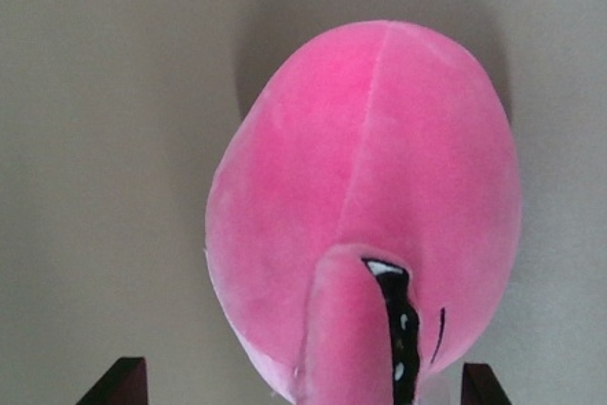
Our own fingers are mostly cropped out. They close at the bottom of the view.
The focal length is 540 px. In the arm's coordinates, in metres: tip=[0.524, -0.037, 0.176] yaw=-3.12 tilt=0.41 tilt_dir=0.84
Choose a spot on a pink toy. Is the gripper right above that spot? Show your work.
Pink toy: pixel (364, 211)
Where the gripper would land: (396, 204)
Offset right in the image ≈ 0.012 m (measured parallel to the ground, though from here the point appears left of the landing spot)
Offset up in the image ≈ 0.053 m
Image right, in the arm's axes = (cos(yaw), sin(yaw)) = (cos(-3.12), sin(-3.12)) = (-1.000, -0.022)
Image up, in the arm's axes = (-sin(yaw), cos(yaw)) = (0.022, -1.000)
Move = offset right × image right + offset up × image up = 0.012 × (-1.000, -0.022) + 0.053 × (0.022, -1.000) = (-0.011, -0.053) m
Target = tip + move = (0.524, -0.037) + (-0.011, -0.053) = (0.513, -0.090) m
Length of the move = √((-0.011)² + (-0.053)²) = 0.054 m
Lined up (within 0.02 m)? 0.054 ≥ 0.02, so no
